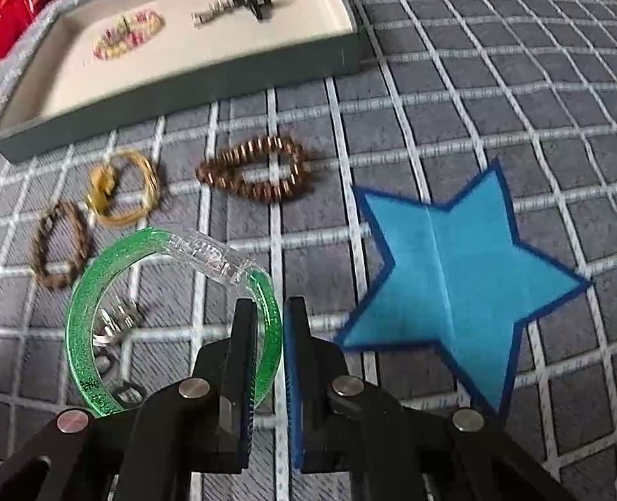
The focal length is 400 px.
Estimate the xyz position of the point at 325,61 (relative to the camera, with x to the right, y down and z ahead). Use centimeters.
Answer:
(1.3, -11.9, 23.0)

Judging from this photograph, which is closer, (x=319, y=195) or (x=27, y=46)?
(x=319, y=195)

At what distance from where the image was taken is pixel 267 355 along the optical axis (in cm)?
12.2

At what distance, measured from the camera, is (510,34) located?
0.815 ft

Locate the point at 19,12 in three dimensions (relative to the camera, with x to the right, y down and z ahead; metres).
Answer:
(-0.768, -0.631, 0.699)

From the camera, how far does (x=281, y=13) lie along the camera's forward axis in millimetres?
287

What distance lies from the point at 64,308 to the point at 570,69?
38.1 centimetres

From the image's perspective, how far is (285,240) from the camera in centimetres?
19.6

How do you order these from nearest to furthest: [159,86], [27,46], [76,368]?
1. [76,368]
2. [159,86]
3. [27,46]

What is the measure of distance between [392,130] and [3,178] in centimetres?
30.6

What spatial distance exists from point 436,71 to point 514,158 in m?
0.083

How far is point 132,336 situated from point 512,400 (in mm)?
183

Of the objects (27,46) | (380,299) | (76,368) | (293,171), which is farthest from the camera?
(27,46)

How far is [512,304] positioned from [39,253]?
271mm

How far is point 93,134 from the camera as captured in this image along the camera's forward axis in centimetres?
24.8

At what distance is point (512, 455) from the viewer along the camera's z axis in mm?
55

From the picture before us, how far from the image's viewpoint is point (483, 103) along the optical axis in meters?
0.220

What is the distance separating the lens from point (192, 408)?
0.069m

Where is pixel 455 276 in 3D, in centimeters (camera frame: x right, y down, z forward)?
(6.9, 1.3, 17.7)

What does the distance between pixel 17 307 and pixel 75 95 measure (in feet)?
0.634

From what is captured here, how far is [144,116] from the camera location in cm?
24.4

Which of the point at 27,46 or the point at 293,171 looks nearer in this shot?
the point at 293,171

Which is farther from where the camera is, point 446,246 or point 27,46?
point 27,46
